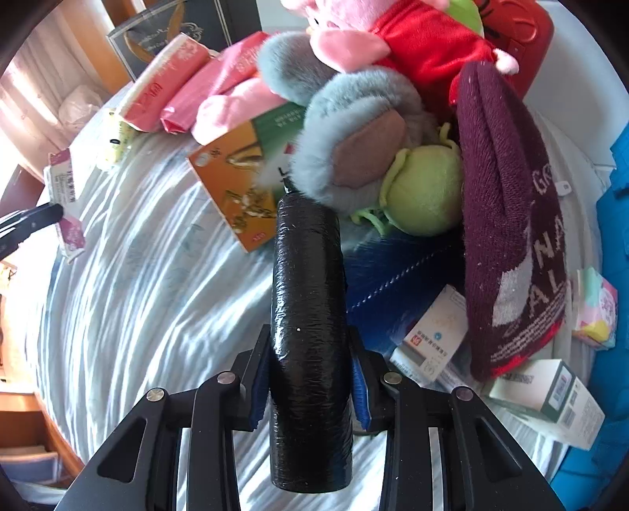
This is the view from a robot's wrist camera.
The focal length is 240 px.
Operator: Give a pixel on a grey plush, and its distance along the optical axis in mm.
Robot: column 354, row 138, 115mm
Operator: Which lies at a shorter distance from the camera: the spot at column 303, row 87 or the spot at column 397, row 236?
Robot: The spot at column 303, row 87.
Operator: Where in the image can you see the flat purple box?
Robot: Not in frame.
Operator: What's the z-distance of the black plastic-wrapped roll from the camera (mm)?
Robot: Approx. 104mm.
Operator: Need depth of the spot at column 354, row 308 from the camera. [mm]
Robot: Approx. 159mm.
